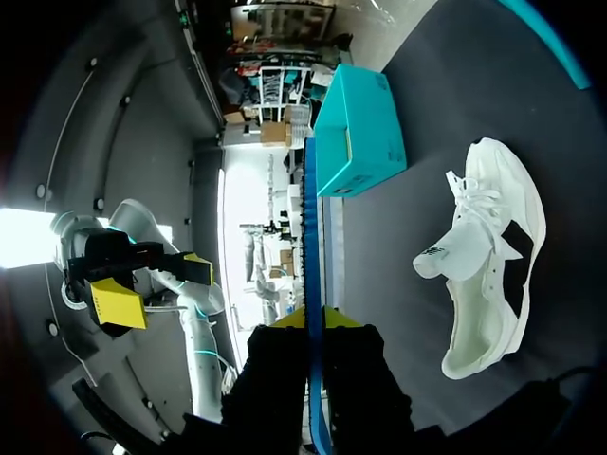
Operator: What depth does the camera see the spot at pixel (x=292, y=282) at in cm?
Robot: 445 centimeters
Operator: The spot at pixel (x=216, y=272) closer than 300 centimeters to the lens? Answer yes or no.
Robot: no
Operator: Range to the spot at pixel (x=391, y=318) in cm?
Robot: 49 centimeters
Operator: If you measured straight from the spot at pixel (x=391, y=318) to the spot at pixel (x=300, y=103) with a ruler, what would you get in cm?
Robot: 418 centimeters
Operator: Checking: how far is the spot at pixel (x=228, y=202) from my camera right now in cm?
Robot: 450 centimeters
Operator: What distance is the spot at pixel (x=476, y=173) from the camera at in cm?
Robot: 18 centimeters
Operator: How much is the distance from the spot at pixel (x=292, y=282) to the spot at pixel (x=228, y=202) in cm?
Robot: 249 centimeters
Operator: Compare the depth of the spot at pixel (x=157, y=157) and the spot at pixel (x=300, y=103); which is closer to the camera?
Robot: the spot at pixel (x=157, y=157)
